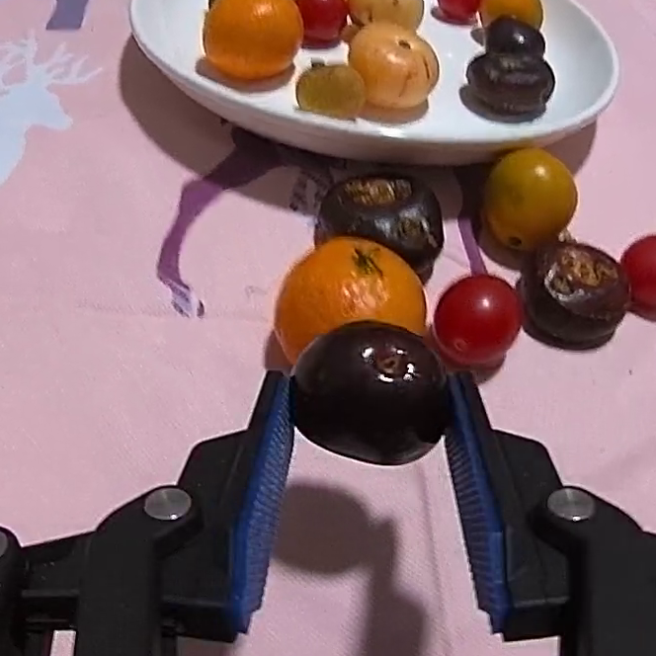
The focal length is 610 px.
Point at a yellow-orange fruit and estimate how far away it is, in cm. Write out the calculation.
Pixel: (530, 199)
Edge pixels: (502, 249), (552, 154)
Apparent span = √((552 - 502)² + (249 - 154)²) = 107 px
Physical span ≈ 4.1 cm
Distance = focal length · physical span / apparent span = 610 · 4.1 / 107 = 23.4 cm
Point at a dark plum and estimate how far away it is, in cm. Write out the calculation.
Pixel: (373, 393)
Edge pixels: (292, 393), (448, 393)
Apparent span = 448 - 292 = 156 px
Physical span ≈ 2.9 cm
Distance = focal length · physical span / apparent span = 610 · 2.9 / 156 = 11.3 cm
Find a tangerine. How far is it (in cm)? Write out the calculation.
Pixel: (352, 297)
Edge pixels: (274, 309), (418, 277)
Apparent span = √((418 - 274)² + (309 - 277)²) = 148 px
Physical span ≈ 4.2 cm
Distance = focal length · physical span / apparent span = 610 · 4.2 / 148 = 17.3 cm
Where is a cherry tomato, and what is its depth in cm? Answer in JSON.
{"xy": [477, 319], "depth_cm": 18.2}
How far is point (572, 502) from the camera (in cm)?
7.9
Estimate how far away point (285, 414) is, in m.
0.108
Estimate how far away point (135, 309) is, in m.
0.194
